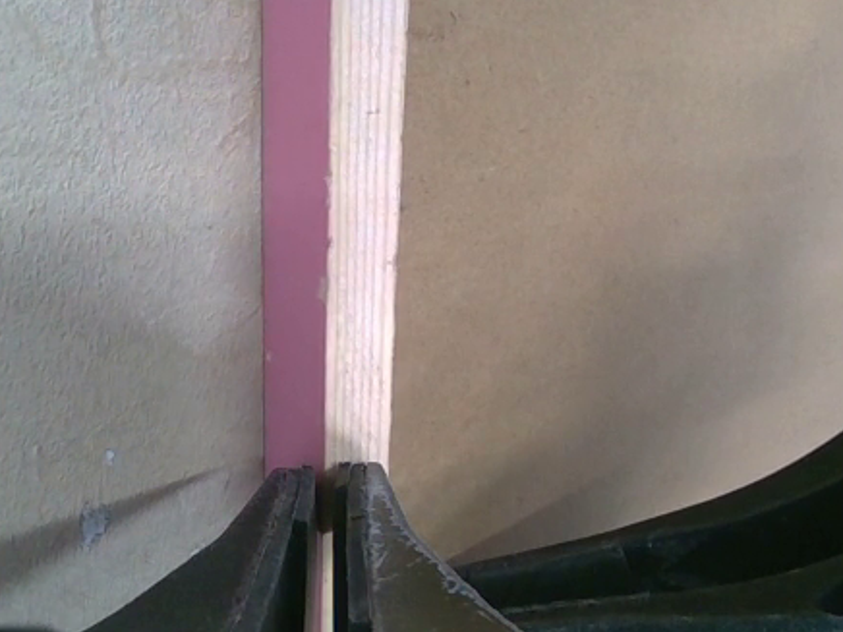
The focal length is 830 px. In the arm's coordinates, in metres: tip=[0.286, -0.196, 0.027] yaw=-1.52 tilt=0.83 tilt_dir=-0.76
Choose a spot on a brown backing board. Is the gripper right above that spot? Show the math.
Brown backing board: at (706, 39)
Spot straight below the gripper: (273, 447)
Gap right in the image ≈ 0.129 m
Gap up in the image ≈ 0.081 m
Image right, in the arm's axes = (cos(yaw), sin(yaw)) = (cos(-1.52), sin(-1.52)) = (0.051, -0.999)
Image up, in the arm's axes = (-sin(yaw), cos(yaw)) = (0.999, 0.051)
Move = gap right × image right + gap up × image up = 0.129 × (0.051, -0.999) + 0.081 × (0.999, 0.051) = (0.087, -0.125) m
New position = tip + move = (0.286, -0.196) + (0.087, -0.125) = (0.373, -0.321) m
Distance to move = √(0.087² + (-0.125)²) = 0.152 m
Lined up (within 0.02 m)? 0.152 ≥ 0.02, so no
